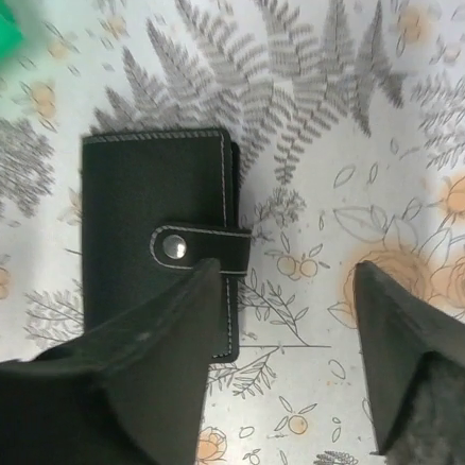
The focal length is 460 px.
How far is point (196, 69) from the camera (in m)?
0.220
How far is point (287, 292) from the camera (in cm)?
21.8
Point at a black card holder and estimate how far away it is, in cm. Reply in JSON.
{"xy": [157, 175], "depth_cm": 20.6}
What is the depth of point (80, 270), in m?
0.230
